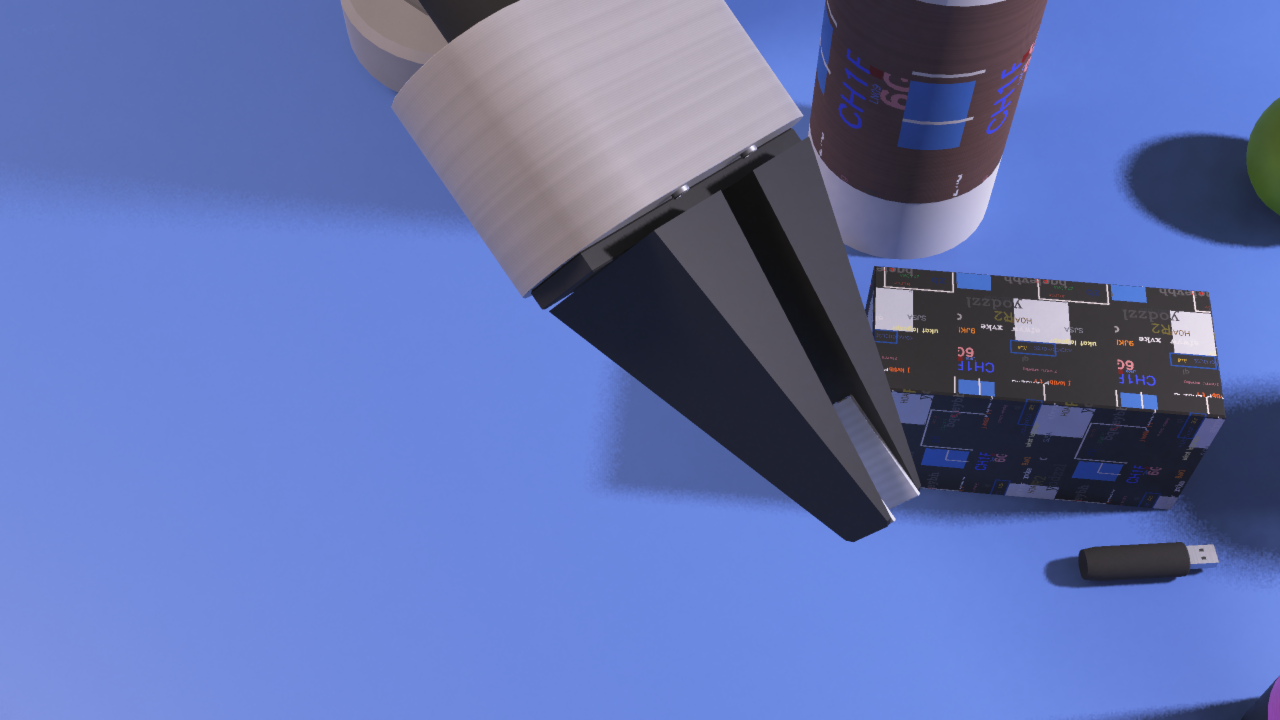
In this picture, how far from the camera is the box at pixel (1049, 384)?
571 millimeters
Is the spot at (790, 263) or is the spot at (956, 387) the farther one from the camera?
The spot at (956, 387)
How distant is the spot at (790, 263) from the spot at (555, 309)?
65 millimeters
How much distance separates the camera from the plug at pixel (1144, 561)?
598 millimeters
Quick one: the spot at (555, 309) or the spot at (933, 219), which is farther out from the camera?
The spot at (933, 219)
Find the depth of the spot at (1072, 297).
594 millimeters
